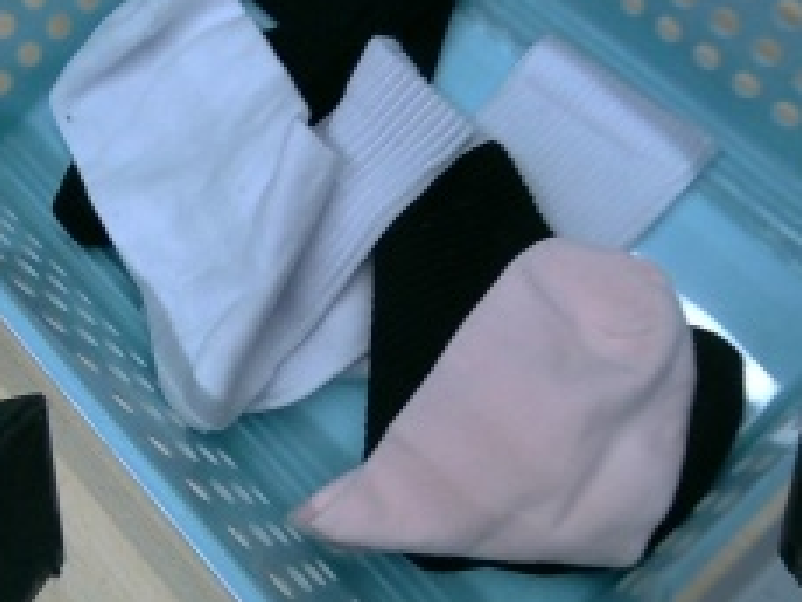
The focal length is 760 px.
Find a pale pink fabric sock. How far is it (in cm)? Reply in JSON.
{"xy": [527, 460], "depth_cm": 19.9}
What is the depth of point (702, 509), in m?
0.204
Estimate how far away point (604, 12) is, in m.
0.253
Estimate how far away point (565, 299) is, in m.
0.217
